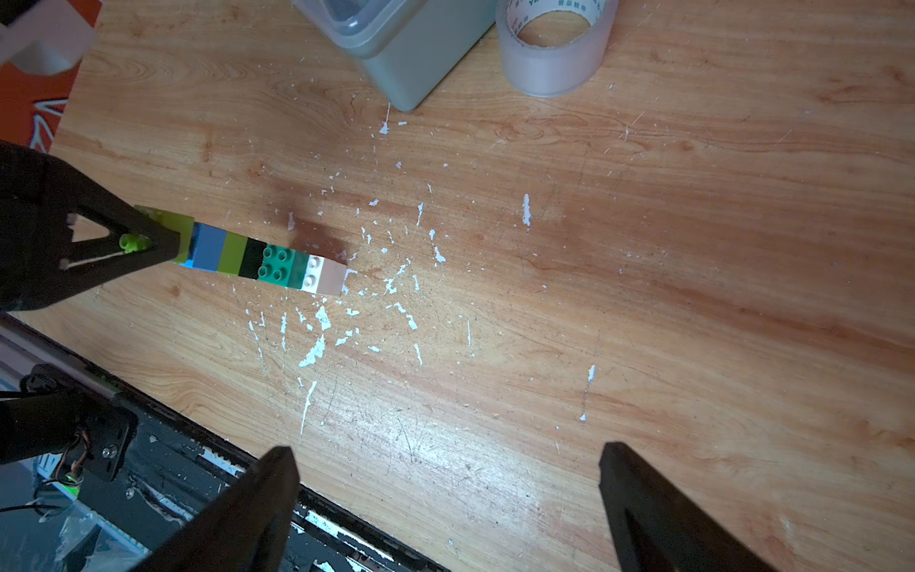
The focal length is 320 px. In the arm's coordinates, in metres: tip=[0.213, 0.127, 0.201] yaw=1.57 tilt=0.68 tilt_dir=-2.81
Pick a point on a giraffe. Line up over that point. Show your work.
Giraffe: at (257, 257)
Where the gripper would land: (506, 382)
Gap right in the image: about -0.203 m
Gap up in the image: about 0.097 m
Image right, in the arm's axes = (cos(yaw), sin(yaw)) = (cos(1.57), sin(1.57)) = (0.001, 1.000)
Image up, in the arm's axes = (-sin(yaw), cos(yaw)) = (-1.000, 0.001)
Move = gap right * image right + gap up * image up = -0.203 * (0.001, 1.000) + 0.097 * (-1.000, 0.001) = (-0.097, -0.203) m
Goal = tip + move = (0.213, 0.127) + (-0.097, -0.203) = (0.116, -0.076) m
Length of the move = sqrt((-0.097)^2 + (-0.203)^2) = 0.225 m
Lined up to begin with (within 0.02 m)? 0.225 >= 0.02, so no
